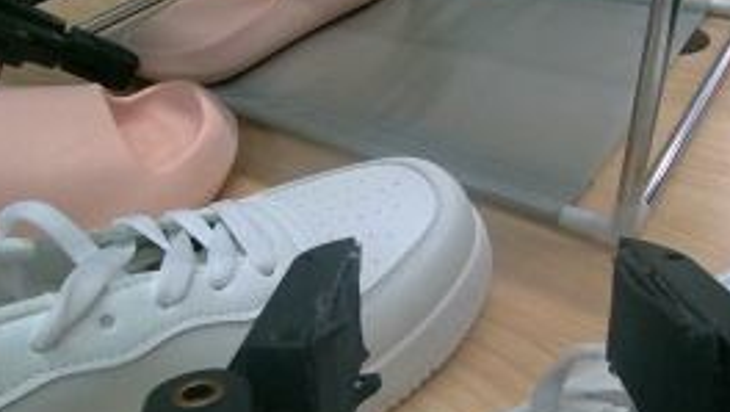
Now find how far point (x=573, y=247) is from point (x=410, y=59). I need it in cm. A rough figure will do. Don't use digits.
Twenty-one centimetres

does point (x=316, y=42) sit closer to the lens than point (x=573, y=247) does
No

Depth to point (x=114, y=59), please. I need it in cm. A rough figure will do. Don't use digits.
Forty centimetres

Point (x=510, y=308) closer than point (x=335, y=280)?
No

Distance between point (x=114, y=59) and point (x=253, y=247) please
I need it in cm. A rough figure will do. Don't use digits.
Twenty-six centimetres

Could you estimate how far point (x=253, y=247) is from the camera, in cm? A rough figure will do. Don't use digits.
Twenty centimetres

